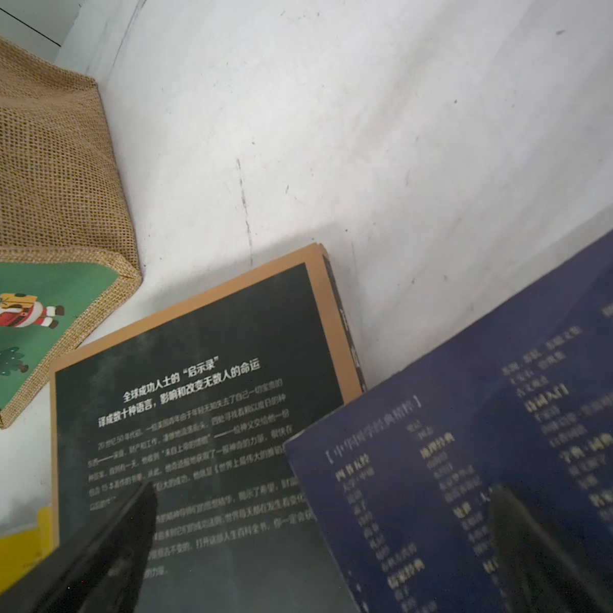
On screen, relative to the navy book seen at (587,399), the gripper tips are lower.
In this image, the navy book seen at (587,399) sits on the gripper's right.
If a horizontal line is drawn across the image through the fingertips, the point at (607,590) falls below it.
